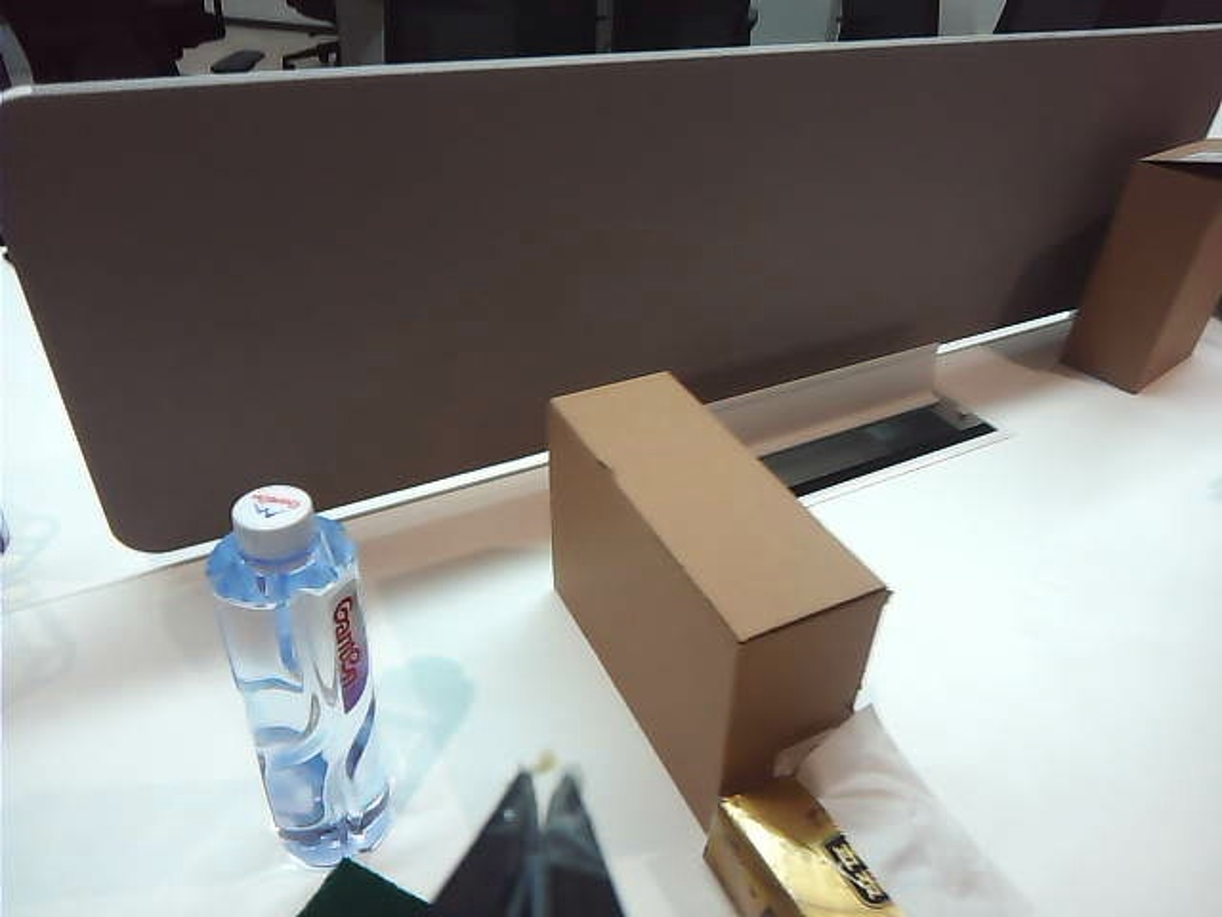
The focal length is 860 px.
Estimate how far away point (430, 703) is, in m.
0.580
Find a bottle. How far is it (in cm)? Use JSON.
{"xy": [281, 572], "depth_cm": 37.5}
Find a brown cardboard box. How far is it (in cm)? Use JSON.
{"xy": [728, 616], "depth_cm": 41.8}
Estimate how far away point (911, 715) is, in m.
0.594
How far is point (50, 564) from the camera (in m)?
0.663
